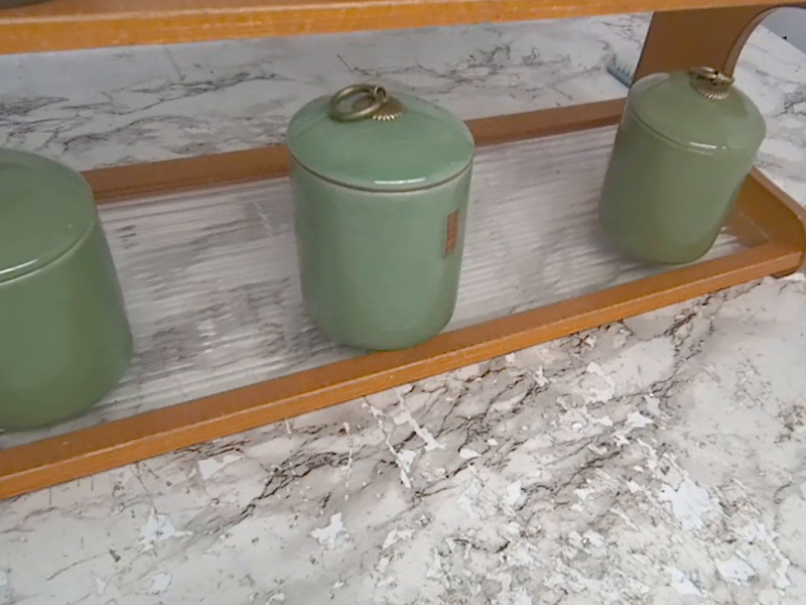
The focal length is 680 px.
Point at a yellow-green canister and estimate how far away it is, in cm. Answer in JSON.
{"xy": [381, 151], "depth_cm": 27.1}
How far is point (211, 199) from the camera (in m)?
0.39
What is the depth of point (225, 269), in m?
0.36
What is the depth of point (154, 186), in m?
0.38
